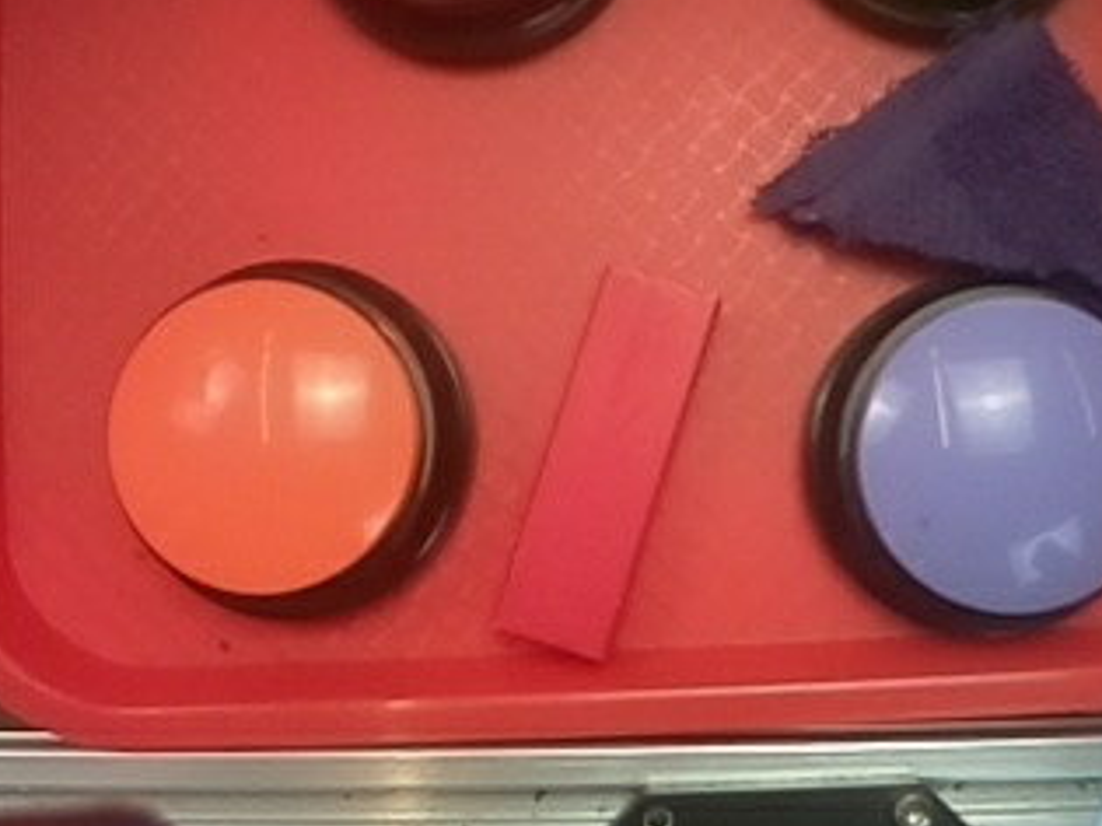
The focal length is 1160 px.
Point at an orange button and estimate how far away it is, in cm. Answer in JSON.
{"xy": [264, 432], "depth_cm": 26.0}
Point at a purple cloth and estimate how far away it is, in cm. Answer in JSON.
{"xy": [988, 166], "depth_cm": 27.7}
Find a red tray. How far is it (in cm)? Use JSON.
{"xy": [155, 113], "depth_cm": 29.2}
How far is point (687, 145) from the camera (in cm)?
29.1
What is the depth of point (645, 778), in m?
0.284
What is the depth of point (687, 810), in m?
0.270
